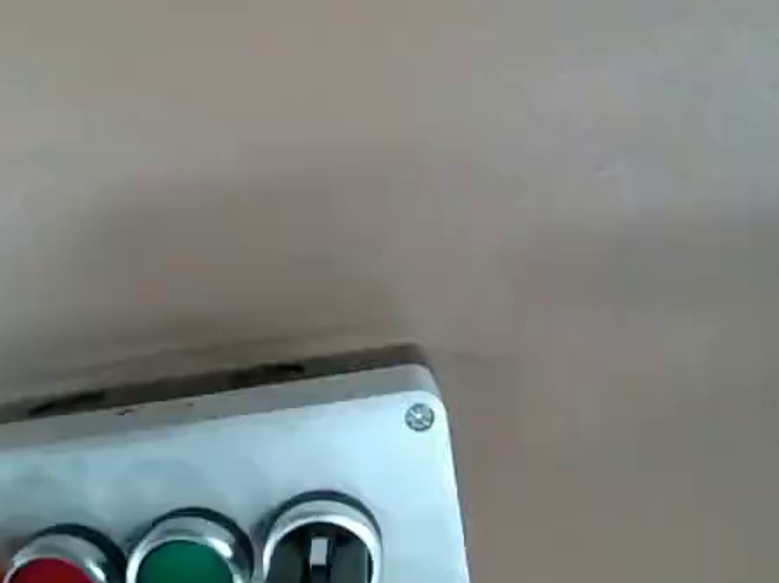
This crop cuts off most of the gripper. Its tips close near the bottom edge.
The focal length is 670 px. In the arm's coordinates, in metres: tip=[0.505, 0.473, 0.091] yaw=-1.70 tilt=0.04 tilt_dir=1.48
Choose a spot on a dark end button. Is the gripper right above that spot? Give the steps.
Dark end button: at (321, 545)
Going straight down, the gripper lands at: (346, 467)
Error right in the picture ≈ -0.001 m
Error up in the picture ≈ 0.007 m (measured in the arm's xy plane; from this camera angle, the point appears below the landing spot)
Picture right, in the arm's axes = (cos(yaw), sin(yaw)) = (cos(-1.70), sin(-1.70)) = (-0.129, -0.992)
Picture up, in the arm's axes = (-sin(yaw), cos(yaw)) = (0.992, -0.129)
Move = error right × picture right + error up × picture up = -0.001 × (-0.129, -0.992) + 0.007 × (0.992, -0.129) = (0.007, 0.000) m
Target = tip + move = (0.505, 0.473) + (0.007, 0.000) = (0.512, 0.473) m
Distance to move = √(0.007² + 0.000²) = 0.007 m
Lined up (within 0.02 m)? 0.007 < 0.02, so yes
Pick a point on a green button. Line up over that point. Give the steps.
Green button: at (189, 575)
Going straight down, the gripper lands at: (346, 467)
Error right in the picture ≈ -0.030 m
Error up in the picture ≈ 0.000 m
Picture right, in the arm's axes = (cos(yaw), sin(yaw)) = (cos(-1.70), sin(-1.70)) = (-0.129, -0.992)
Picture up, in the arm's axes = (-sin(yaw), cos(yaw)) = (0.992, -0.129)
Move = error right × picture right + error up × picture up = -0.030 × (-0.129, -0.992) + 0.000 × (0.992, -0.129) = (0.004, 0.030) m
Target = tip + move = (0.505, 0.473) + (0.004, 0.030) = (0.509, 0.503) m
Distance to move = √(0.004² + 0.030²) = 0.030 m
Already lined up (within 0.02 m)? 0.030 ≥ 0.02, so no
